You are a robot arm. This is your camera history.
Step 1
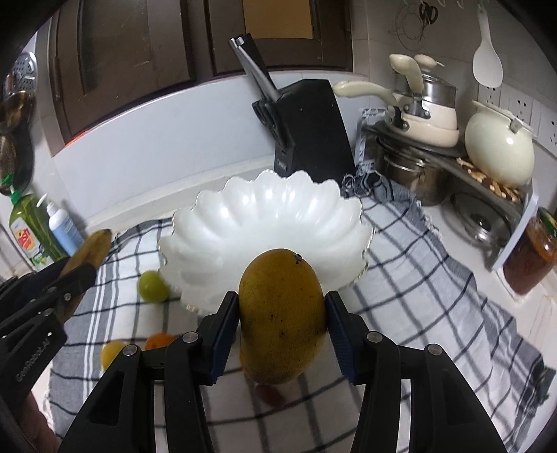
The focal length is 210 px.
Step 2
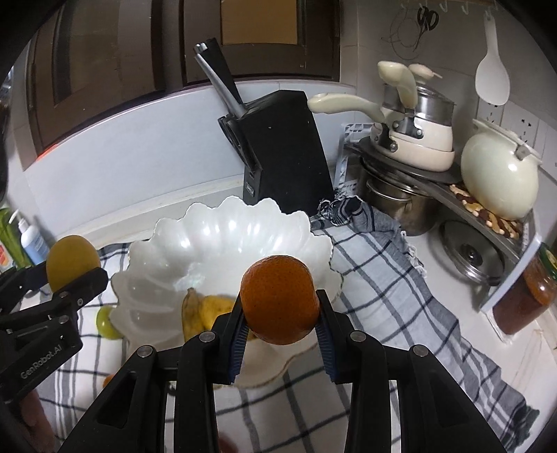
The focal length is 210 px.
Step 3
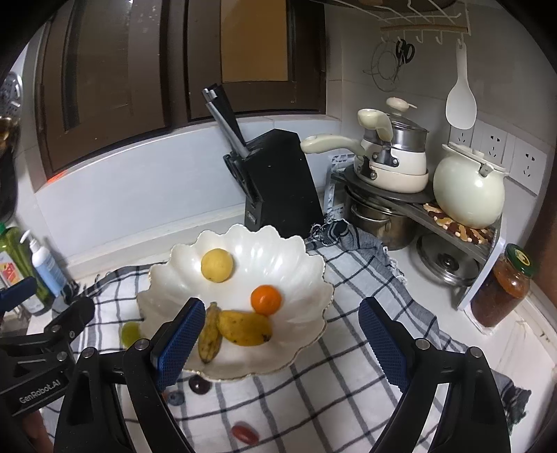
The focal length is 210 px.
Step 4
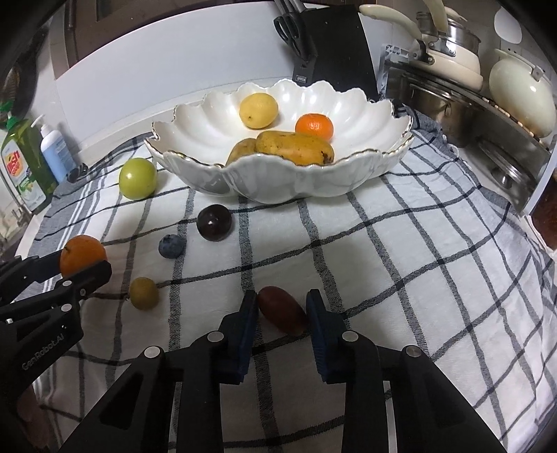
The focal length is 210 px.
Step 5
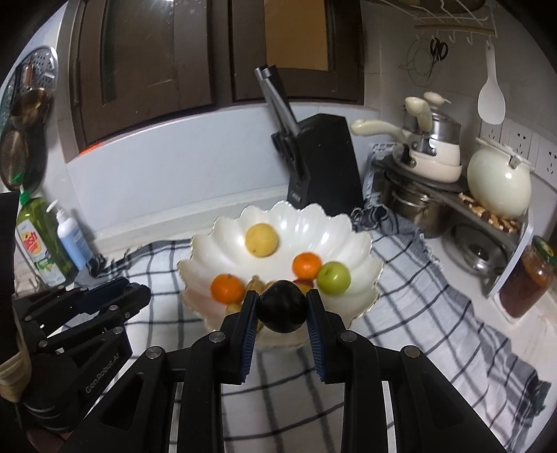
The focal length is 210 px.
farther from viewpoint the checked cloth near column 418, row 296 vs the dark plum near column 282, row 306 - the checked cloth
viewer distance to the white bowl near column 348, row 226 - 353 mm
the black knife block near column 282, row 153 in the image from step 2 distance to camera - 302 mm
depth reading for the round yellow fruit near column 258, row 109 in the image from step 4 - 252 mm
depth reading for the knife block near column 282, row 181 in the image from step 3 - 371 mm
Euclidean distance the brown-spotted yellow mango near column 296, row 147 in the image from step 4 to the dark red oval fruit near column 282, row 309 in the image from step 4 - 136 mm
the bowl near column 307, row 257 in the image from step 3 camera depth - 350 mm
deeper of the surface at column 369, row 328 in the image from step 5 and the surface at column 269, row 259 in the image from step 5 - the surface at column 269, row 259 in the image from step 5
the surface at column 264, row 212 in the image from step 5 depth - 404 mm
